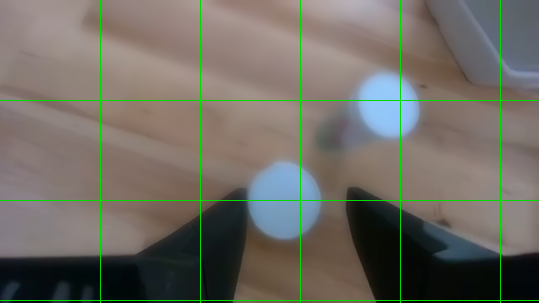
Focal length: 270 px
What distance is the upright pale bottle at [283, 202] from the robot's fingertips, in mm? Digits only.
14
